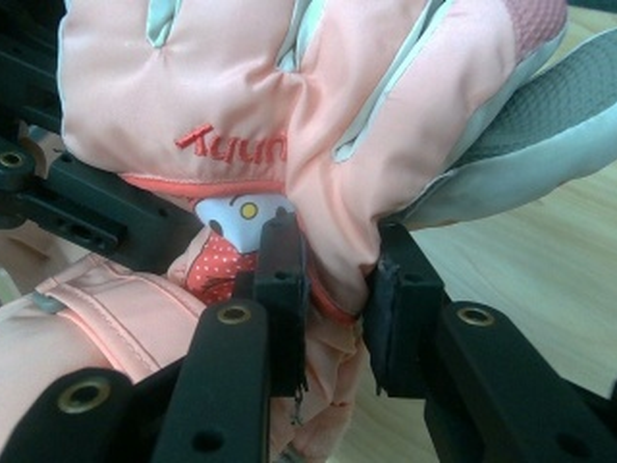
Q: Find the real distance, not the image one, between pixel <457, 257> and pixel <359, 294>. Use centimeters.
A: 20.2
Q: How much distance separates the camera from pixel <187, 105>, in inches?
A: 3.3
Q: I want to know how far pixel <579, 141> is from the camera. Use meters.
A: 0.084
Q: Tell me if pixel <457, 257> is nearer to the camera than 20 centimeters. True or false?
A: false
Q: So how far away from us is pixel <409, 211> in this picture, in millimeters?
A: 97
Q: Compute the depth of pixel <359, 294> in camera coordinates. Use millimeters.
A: 91
